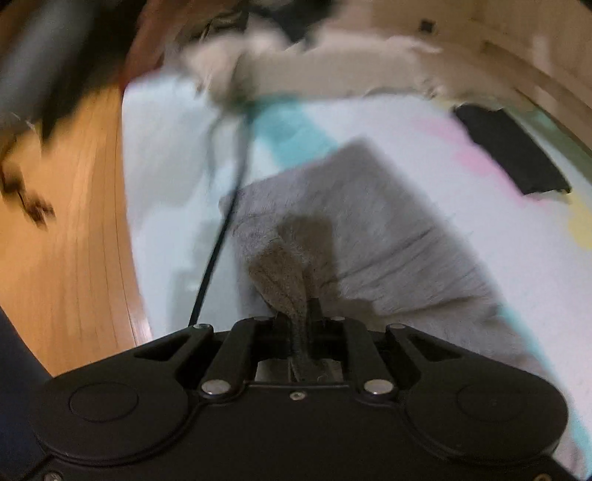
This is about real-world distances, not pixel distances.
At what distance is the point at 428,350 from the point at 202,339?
0.070m

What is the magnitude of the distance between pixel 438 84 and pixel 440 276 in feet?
1.876

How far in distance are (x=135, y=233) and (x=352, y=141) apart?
294 mm

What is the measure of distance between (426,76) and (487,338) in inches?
23.22

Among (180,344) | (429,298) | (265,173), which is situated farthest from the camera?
(265,173)

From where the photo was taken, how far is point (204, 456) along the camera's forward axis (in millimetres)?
35

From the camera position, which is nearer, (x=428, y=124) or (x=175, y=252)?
(x=175, y=252)

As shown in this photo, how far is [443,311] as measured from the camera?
0.182m

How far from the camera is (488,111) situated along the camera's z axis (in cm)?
45.7

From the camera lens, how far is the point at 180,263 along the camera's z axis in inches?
8.79

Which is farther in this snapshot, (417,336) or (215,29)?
(215,29)

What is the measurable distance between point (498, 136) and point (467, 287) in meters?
0.390

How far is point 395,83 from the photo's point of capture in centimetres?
48.7

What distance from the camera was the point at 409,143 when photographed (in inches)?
14.99

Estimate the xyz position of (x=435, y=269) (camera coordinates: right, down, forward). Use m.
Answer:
(0.107, 0.022, 0.203)

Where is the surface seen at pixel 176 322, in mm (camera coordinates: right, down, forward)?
(-95, 62, 190)

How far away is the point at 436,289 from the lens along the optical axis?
0.192 metres

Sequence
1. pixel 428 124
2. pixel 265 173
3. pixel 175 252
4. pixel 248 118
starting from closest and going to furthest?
pixel 175 252
pixel 265 173
pixel 248 118
pixel 428 124

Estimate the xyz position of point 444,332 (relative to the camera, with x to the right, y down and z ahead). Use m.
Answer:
(0.101, 0.064, 0.170)

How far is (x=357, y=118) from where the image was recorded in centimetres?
41.3

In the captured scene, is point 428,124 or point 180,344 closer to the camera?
point 180,344

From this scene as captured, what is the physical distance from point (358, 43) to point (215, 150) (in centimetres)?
36.0

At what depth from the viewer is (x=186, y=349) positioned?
7.1 cm
